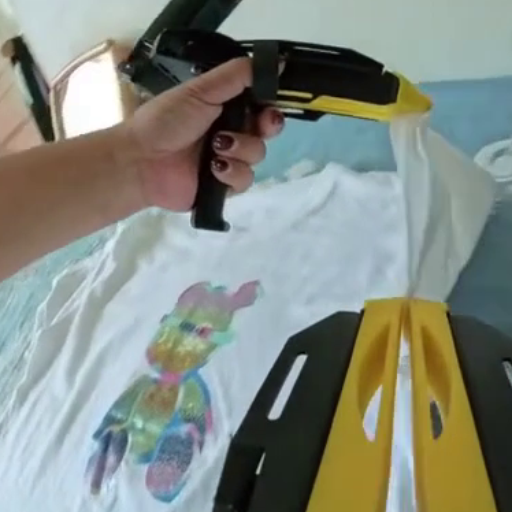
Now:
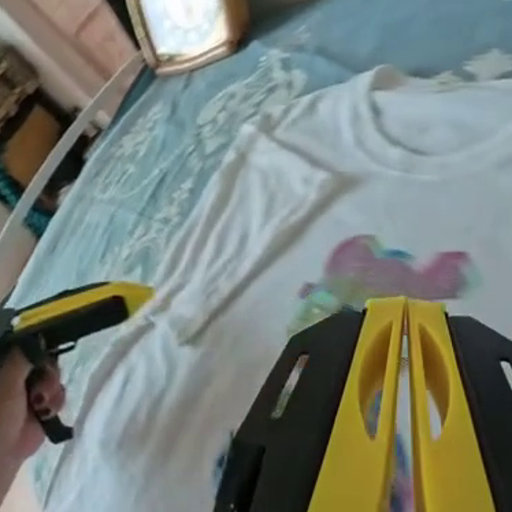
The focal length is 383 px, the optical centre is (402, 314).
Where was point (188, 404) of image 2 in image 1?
[76, 408]
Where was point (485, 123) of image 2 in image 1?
[285, 206]
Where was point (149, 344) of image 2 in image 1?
[53, 377]
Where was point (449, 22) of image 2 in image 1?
[283, 142]
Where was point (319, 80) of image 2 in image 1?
hidden
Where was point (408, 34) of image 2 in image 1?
hidden
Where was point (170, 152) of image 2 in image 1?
[80, 248]
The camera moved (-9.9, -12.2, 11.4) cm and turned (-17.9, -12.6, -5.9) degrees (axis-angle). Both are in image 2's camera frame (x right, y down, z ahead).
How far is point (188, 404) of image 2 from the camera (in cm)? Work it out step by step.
Same point in image 1: (76, 408)
Lens distortion: too large to triangulate
Depth by eye ≈ 29.1 cm
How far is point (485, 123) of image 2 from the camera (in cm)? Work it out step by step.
Same point in image 1: (285, 206)
Lens distortion: too large to triangulate
Depth by eye ≈ 29.6 cm
